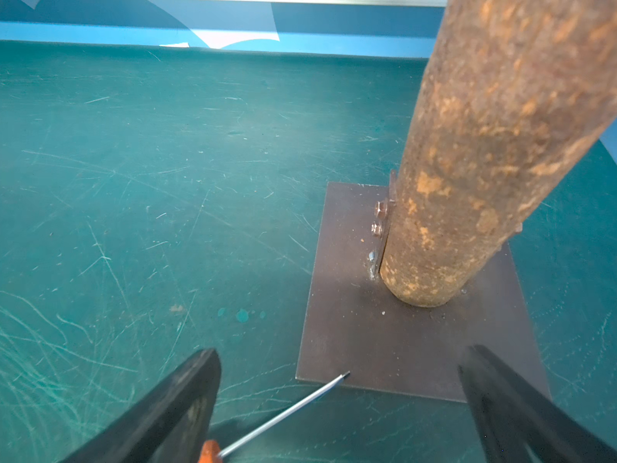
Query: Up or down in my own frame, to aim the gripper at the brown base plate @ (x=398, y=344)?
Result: down
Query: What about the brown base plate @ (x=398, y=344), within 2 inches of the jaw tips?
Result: no
